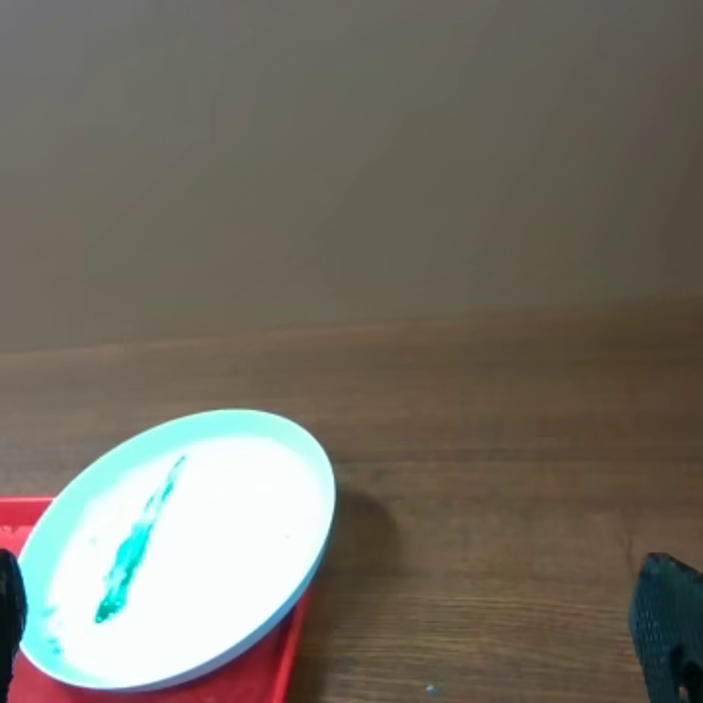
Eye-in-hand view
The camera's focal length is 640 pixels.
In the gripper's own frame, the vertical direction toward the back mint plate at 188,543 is down.
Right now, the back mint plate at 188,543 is 28.1 cm from the gripper tips.
